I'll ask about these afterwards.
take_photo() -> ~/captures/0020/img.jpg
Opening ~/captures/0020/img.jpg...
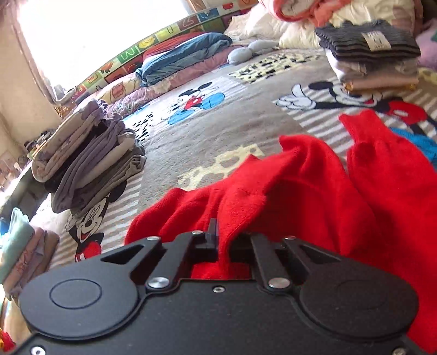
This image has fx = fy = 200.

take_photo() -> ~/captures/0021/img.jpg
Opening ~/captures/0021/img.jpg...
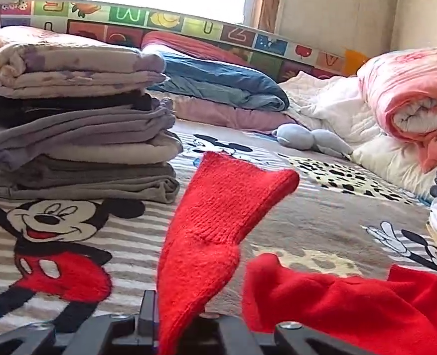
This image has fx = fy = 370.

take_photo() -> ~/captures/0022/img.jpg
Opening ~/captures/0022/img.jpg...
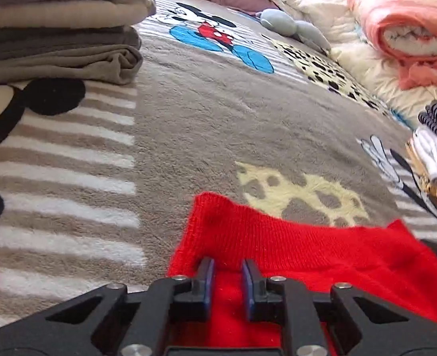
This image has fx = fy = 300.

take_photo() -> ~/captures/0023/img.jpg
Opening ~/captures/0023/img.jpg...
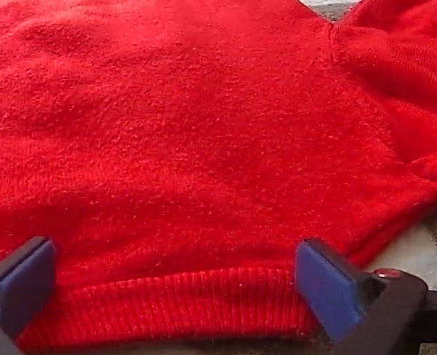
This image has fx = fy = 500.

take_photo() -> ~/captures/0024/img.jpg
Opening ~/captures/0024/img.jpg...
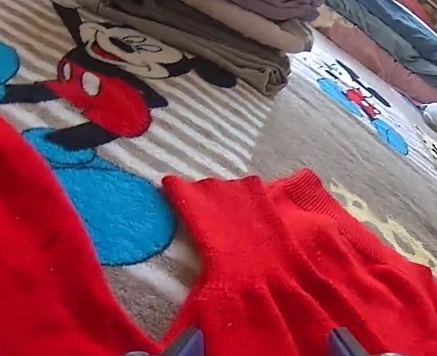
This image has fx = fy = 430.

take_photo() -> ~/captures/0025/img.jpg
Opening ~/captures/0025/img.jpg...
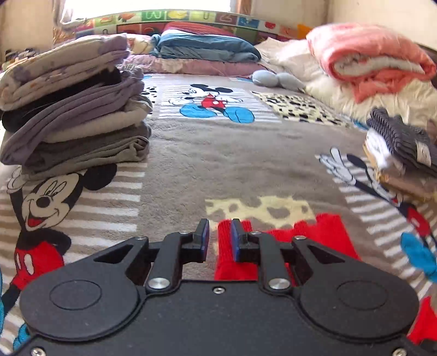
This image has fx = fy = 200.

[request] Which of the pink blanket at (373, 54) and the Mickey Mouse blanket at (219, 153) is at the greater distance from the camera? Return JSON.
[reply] {"result": "pink blanket"}
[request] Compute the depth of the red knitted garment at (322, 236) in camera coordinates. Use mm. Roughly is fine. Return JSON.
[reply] {"result_mm": 200}
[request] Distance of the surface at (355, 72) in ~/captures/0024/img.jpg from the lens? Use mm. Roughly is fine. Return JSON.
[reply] {"result_mm": 932}
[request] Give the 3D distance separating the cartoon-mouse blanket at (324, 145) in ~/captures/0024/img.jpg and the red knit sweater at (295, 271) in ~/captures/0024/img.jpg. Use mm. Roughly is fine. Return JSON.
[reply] {"result_mm": 237}
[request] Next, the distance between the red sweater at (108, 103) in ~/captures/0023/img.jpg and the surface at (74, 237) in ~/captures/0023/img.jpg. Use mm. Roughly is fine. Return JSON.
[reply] {"result_mm": 75}
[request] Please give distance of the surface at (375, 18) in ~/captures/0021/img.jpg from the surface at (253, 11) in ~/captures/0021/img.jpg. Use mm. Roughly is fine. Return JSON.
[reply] {"result_mm": 714}
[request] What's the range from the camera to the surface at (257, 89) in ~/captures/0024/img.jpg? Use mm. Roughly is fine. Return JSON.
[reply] {"result_mm": 456}
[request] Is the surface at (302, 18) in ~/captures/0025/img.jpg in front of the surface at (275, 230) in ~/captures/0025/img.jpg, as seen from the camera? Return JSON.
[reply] {"result": false}
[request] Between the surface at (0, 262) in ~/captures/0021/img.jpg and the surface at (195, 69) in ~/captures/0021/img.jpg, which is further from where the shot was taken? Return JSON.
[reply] {"result": "surface at (195, 69) in ~/captures/0021/img.jpg"}
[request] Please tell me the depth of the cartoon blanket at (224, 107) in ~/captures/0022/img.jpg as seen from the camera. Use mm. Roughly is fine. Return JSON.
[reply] {"result_mm": 292}
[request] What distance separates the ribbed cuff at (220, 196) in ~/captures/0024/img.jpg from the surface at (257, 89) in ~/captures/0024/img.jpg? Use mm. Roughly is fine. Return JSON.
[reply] {"result_mm": 234}
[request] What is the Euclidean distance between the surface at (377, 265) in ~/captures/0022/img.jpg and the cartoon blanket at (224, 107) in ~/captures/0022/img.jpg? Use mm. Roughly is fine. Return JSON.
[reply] {"result_mm": 203}
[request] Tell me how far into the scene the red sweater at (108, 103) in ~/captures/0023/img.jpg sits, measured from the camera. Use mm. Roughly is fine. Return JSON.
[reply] {"result_mm": 216}
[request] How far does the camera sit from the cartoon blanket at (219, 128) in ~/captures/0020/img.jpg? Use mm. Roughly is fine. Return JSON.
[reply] {"result_mm": 402}
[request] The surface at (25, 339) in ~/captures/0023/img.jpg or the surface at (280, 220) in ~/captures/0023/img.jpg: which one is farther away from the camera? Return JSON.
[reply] {"result": "surface at (280, 220) in ~/captures/0023/img.jpg"}
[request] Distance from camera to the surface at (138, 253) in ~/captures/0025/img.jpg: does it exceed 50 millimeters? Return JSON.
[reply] {"result": true}
